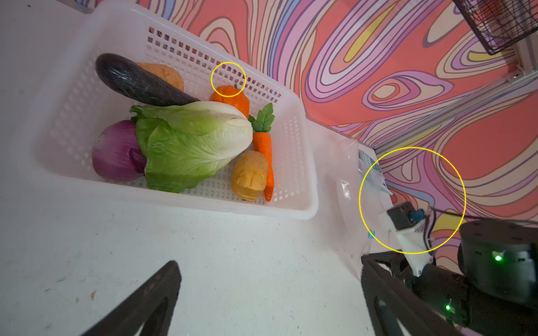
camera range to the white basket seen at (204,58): 33 centimeters
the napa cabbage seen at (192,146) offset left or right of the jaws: 10 centimeters to the left
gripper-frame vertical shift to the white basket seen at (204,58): 10 centimeters up
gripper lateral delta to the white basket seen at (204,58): 11 centimeters to the left
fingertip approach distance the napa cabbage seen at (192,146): 18 centimeters
